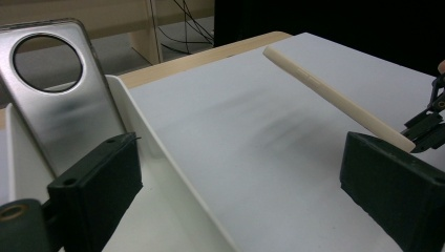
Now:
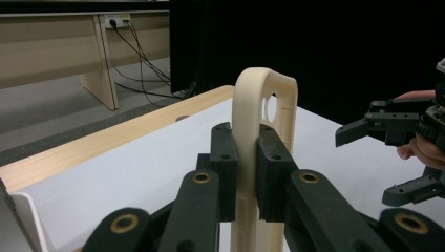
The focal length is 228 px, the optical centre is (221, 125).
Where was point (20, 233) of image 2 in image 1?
[113, 108]
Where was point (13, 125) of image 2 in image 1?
[75, 80]
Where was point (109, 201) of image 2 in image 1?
[172, 111]
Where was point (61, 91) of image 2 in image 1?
[112, 51]
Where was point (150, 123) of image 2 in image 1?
[202, 60]
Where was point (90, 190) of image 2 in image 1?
[155, 103]
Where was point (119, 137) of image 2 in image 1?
[174, 69]
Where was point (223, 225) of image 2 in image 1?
[274, 137]
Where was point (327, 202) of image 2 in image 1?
on the gripper
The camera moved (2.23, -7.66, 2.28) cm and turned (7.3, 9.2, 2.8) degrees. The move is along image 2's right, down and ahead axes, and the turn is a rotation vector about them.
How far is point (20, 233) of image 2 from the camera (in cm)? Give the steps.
Same point in image 1: (113, 108)
Lens distortion: small
With the camera's turn undone = (113, 108) rotated by (-7.3, -9.2, -2.8) degrees = (64, 144)
Disparity in y = 144 - 233 = -89 px
Pixels from centre = 144 - 125 = 19 px
Depth = (focal length × move down - pixels from centre × move ahead) / disparity = (228 × (-7.66) - 19 × 2.28) / (-89) = (-1746.48 - 43.32) / (-89) = -1789.8 / (-89) = 20.1 cm
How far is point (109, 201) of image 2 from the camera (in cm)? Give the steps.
Same point in image 1: (172, 111)
Lens distortion: small
With the camera's turn undone = (172, 111) rotated by (-7.3, -9.2, -2.8) degrees = (132, 144)
Disparity in y = 144 - 201 = -57 px
Pixels from centre = 144 - 125 = 19 px
Depth = (focal length × move down - pixels from centre × move ahead) / disparity = (228 × (-7.66) - 19 × 2.28) / (-57) = (-1746.48 - 43.32) / (-57) = -1789.8 / (-57) = 31.4 cm
